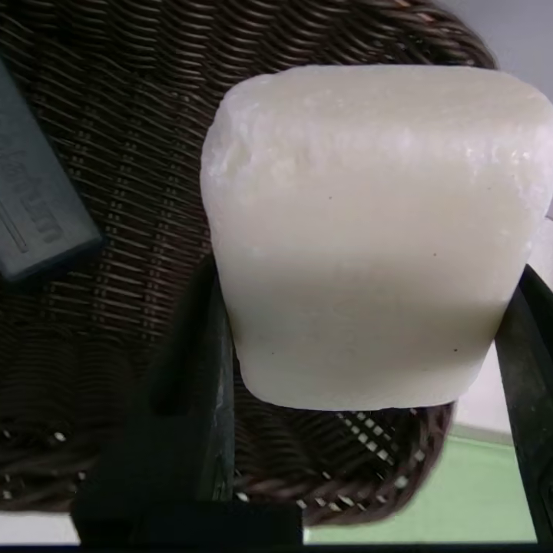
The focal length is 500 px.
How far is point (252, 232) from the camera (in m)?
0.085
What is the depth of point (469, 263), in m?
0.088
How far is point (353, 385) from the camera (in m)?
0.108
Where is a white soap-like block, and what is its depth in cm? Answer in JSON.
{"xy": [380, 166], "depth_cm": 7.8}
